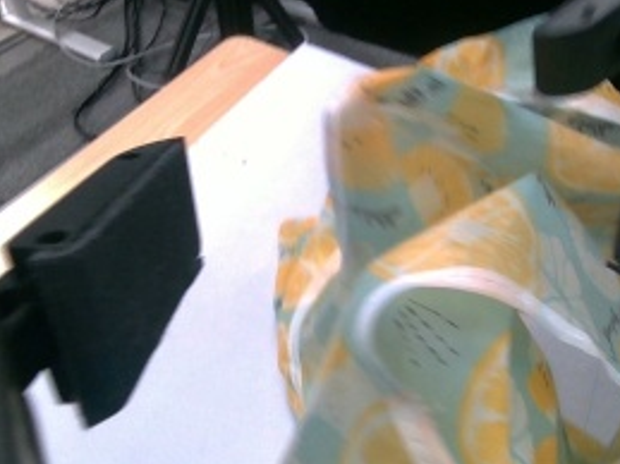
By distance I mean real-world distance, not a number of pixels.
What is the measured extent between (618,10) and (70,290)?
145 mm

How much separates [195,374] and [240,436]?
53 mm

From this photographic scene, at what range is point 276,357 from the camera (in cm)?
36.8

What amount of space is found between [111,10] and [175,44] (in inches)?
18.15

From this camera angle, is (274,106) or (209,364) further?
(274,106)

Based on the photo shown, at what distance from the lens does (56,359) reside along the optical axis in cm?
7.6

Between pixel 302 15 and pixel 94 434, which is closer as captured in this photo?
pixel 94 434

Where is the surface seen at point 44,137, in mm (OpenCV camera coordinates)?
(-713, -258, 1494)

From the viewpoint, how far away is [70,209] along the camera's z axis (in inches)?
3.14

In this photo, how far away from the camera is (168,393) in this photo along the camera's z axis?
35.4cm

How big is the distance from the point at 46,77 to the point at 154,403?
1.59 meters

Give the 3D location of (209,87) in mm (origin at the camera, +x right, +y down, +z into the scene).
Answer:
(-111, -162, 595)

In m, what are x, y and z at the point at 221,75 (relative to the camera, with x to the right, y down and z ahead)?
(-0.100, -0.181, 0.611)

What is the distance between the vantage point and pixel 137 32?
1819 mm

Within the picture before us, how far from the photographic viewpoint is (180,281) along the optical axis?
0.10 metres

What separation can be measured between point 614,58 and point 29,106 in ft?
5.61

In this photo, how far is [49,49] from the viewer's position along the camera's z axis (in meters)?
1.75

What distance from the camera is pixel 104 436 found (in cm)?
33.9

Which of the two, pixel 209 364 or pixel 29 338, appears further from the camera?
pixel 209 364

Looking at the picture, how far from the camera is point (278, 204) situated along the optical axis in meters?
0.45

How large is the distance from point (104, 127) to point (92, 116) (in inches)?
2.63

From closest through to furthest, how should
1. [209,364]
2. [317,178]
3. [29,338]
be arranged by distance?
[29,338] → [209,364] → [317,178]

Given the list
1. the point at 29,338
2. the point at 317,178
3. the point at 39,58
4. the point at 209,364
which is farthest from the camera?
the point at 39,58
